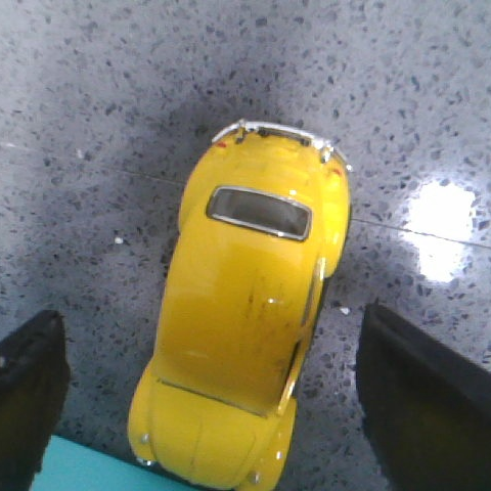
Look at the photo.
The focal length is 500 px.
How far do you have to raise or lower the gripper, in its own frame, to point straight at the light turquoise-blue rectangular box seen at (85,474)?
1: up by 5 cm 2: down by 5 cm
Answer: 2
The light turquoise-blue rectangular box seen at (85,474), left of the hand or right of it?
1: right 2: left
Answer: 2
